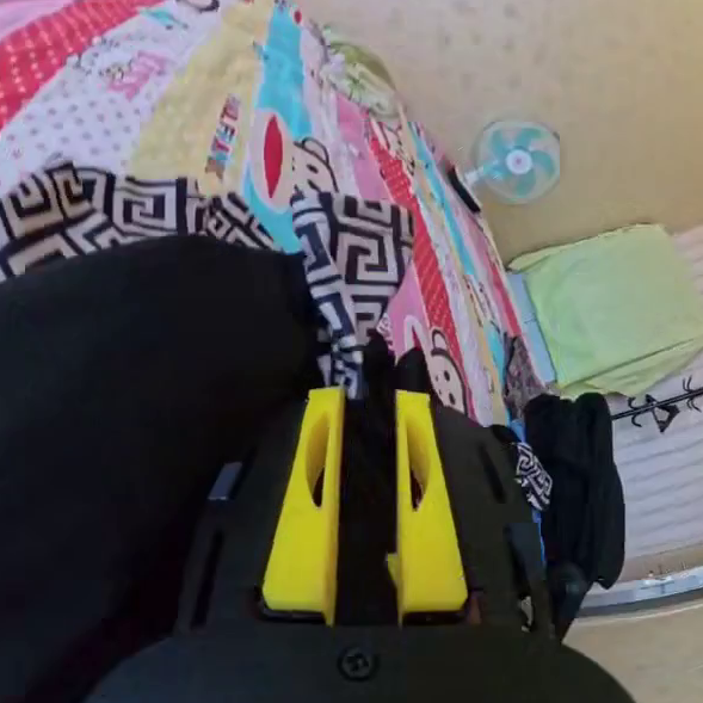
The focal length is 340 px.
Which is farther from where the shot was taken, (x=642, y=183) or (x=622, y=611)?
(x=642, y=183)

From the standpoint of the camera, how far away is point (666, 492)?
5.153 feet

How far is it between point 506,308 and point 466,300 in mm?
479

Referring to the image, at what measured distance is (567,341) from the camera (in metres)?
1.954

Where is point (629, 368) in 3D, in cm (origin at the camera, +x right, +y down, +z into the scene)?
(180.3, 4.5, 174.2)

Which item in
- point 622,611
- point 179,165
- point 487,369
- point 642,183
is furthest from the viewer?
point 642,183

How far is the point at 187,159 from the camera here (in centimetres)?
29.4

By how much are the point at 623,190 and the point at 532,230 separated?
0.710m

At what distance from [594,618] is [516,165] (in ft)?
7.836

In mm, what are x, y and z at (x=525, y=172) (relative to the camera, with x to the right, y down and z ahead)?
(733, -805, 1256)

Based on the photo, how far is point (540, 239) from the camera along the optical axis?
83.06 inches

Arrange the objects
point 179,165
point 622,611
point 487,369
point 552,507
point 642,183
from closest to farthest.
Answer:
point 179,165 < point 552,507 < point 487,369 < point 622,611 < point 642,183

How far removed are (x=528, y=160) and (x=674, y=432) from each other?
2081 millimetres

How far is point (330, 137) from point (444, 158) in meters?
1.155

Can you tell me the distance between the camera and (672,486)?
5.106 feet

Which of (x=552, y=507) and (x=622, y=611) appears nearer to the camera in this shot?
(x=552, y=507)

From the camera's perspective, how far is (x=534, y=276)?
7.181 ft

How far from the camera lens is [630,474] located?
176.8 centimetres

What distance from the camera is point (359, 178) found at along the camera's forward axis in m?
0.621

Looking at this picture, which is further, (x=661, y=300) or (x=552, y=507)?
(x=661, y=300)

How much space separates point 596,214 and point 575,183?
0.388 meters

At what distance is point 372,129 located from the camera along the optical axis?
2.790 ft

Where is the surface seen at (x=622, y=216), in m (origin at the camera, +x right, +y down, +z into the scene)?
(1.894, -1.048, 1.856)
